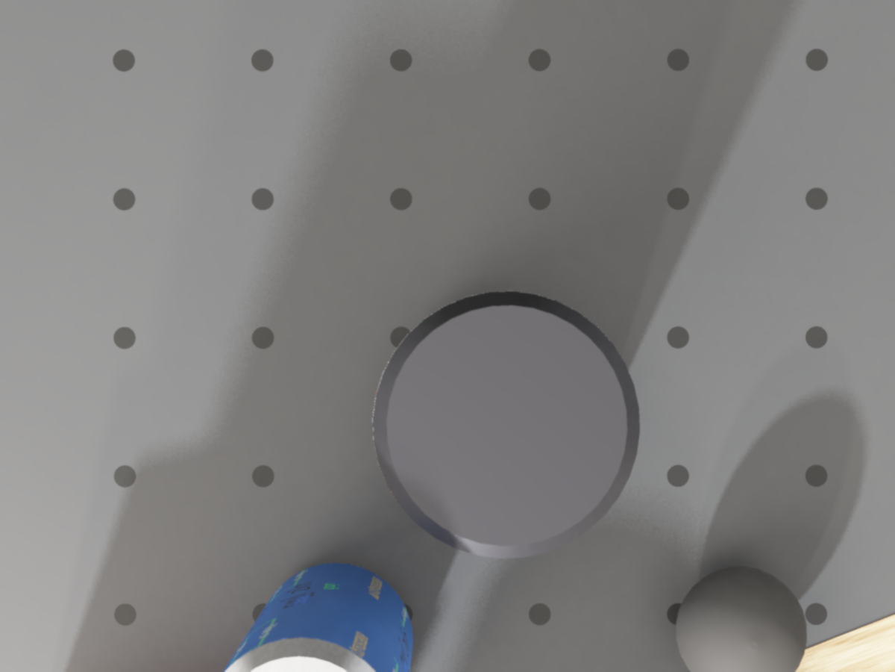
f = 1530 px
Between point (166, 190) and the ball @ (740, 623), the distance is 241 mm.
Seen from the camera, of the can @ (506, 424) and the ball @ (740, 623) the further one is the ball.
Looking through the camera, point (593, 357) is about 419 mm away.
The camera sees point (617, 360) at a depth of 421 mm.
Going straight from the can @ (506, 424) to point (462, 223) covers 127 mm.
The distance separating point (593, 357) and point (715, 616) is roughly 120 mm.
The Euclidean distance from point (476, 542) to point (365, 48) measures 193 mm.
